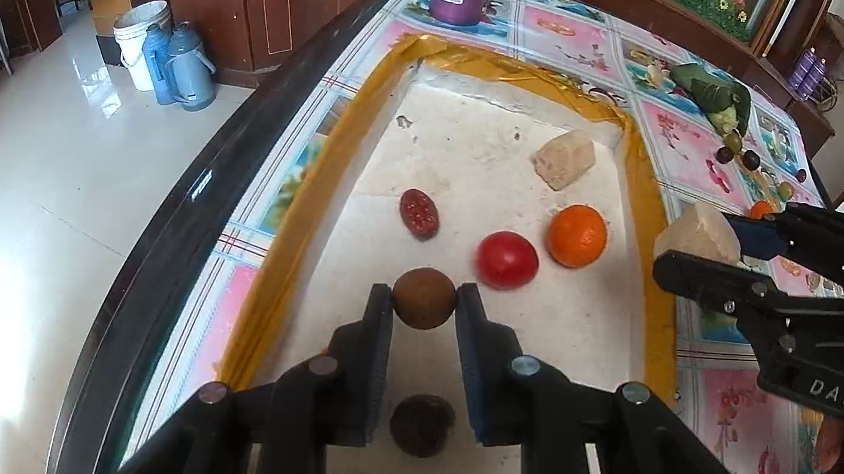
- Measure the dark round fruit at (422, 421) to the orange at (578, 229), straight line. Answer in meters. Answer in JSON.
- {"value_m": 0.126}
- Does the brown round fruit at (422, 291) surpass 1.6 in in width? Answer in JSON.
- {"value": false}
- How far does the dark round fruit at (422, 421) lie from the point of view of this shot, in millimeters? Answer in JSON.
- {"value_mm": 127}
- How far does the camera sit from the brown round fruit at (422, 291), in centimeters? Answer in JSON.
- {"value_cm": 11.2}
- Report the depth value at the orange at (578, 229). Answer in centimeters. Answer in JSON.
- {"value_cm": 18.6}
